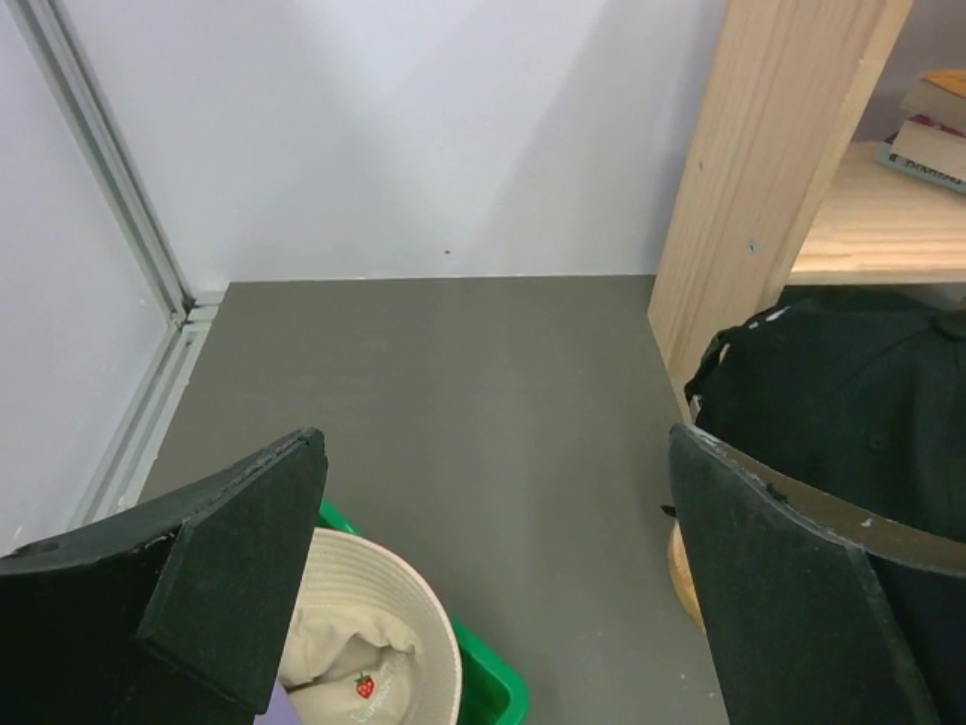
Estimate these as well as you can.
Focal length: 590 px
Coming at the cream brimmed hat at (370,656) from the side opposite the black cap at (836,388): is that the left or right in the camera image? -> Left.
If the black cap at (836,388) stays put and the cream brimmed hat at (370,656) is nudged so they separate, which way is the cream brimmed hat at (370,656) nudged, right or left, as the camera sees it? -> Left.
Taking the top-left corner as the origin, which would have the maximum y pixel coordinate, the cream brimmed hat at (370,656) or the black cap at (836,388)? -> The cream brimmed hat.
